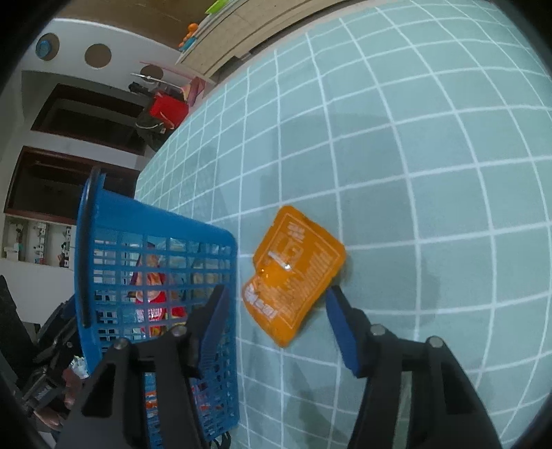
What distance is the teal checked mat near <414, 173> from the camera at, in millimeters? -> 95
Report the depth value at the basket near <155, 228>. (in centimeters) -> 12.4
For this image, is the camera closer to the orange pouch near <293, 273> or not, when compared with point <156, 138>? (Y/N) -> Y.
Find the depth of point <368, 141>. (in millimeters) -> 113
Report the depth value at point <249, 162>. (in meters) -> 0.181
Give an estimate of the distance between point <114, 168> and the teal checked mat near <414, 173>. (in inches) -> 118.2
